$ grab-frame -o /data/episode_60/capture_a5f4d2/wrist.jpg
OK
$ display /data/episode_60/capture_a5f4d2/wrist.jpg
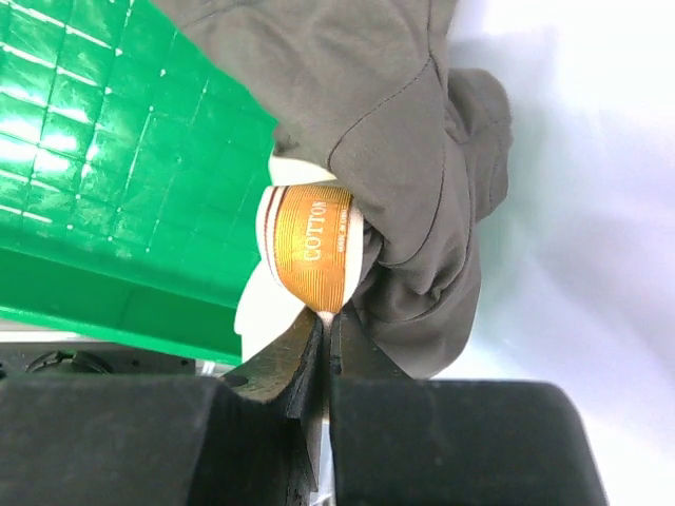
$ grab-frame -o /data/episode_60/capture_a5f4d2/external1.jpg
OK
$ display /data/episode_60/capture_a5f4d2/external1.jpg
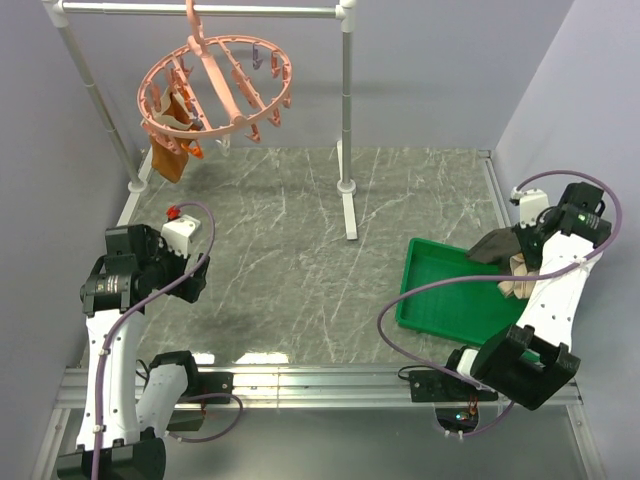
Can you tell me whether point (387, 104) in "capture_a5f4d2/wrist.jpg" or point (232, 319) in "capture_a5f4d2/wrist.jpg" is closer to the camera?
point (387, 104) in "capture_a5f4d2/wrist.jpg"
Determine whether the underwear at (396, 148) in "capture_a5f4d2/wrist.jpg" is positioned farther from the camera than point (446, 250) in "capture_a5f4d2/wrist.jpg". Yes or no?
no
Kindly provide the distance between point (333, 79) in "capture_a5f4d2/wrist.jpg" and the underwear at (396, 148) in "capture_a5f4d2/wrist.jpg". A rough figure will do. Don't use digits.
twenty-nine millimetres
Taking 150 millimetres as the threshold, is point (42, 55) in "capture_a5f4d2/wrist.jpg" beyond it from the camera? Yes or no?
yes
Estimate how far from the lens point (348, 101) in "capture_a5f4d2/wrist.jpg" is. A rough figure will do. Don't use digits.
one hundred thirty millimetres
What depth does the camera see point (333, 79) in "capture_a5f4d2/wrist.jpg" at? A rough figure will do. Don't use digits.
one hundred thirty-one millimetres
